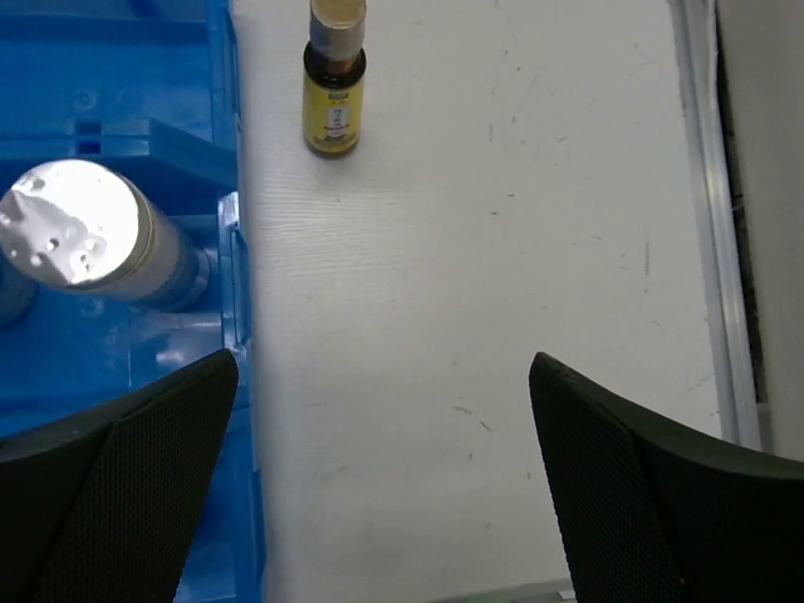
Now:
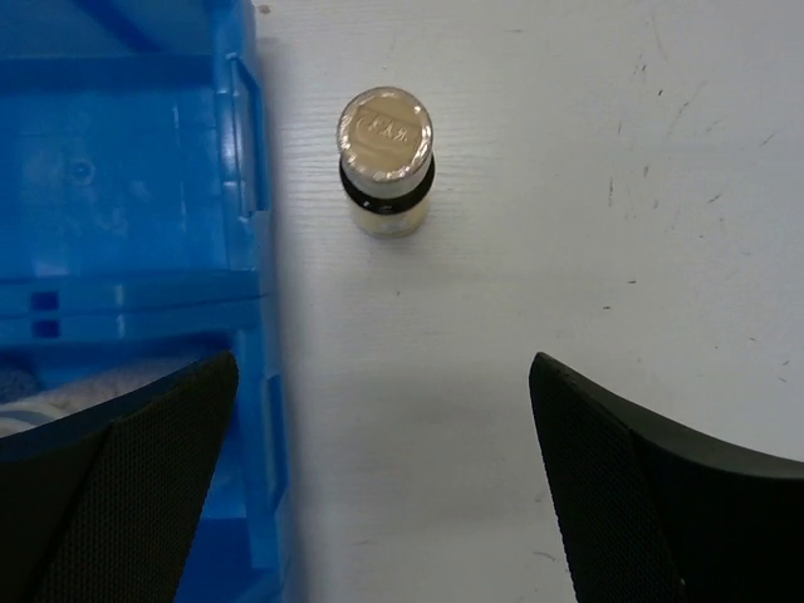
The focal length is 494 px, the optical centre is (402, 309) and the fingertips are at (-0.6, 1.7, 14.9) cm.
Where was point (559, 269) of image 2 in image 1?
[458, 185]
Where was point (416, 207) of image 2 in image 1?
[355, 89]
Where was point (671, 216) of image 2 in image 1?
[534, 150]
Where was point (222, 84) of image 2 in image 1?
[214, 24]
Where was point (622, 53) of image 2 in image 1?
[491, 42]
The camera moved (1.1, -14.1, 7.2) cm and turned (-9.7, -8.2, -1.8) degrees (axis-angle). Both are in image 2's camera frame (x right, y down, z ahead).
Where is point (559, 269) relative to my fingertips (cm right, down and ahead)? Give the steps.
In image 1: (458, 185)
Lens distortion: small
With the camera's turn undone = (458, 185) rotated by (9.7, 8.2, 1.8) degrees = (543, 89)
Parallax in y = 89 - 269 = -180 px
Pixels from centre = 89 - 309 = -220 px
Depth = (focal length * move down - pixels from centre * move ahead) / parallax = (494 * (-14.1) - (-220) * 7.2) / (-180) = (-6965.4 - (-1584)) / (-180) = -5381.4 / (-180) = 29.9 cm
Right of the camera = (x - centre x) * depth / focal length = (559 - 402) * 29.9 / 494 = 9.5 cm
Down from the camera = (y - centre y) * depth / focal length = (269 - 309) * 29.9 / 494 = -2.4 cm
Offset = (right, down, depth) - fingertips = (9.5, -2.4, 29.9) - (-0.6, 1.7, 14.9) = (10.1, -4.1, 15.0) cm
Between the fingers? no
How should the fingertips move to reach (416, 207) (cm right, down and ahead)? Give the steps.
In image 1: (355, 89)
Lens distortion: small
With the camera's turn undone = (355, 89) rotated by (9.7, 8.2, 1.8) degrees = (434, -20)
Parallax in y = -20 - 207 = -227 px
Pixels from centre = -20 - 309 = -329 px
Depth = (focal length * move down - pixels from centre * move ahead) / parallax = (494 * (-14.1) - (-329) * 7.2) / (-227) = (-6965.4 - (-2368.8)) / (-227) = -4596.6 / (-227) = 20.2 cm
Right of the camera = (x - centre x) * depth / focal length = (416 - 402) * 20.2 / 494 = 0.6 cm
Down from the camera = (y - centre y) * depth / focal length = (207 - 309) * 20.2 / 494 = -4.2 cm
Offset = (right, down, depth) - fingertips = (0.6, -4.2, 20.2) - (-0.6, 1.7, 14.9) = (1.2, -5.9, 5.3) cm
Between the fingers? no
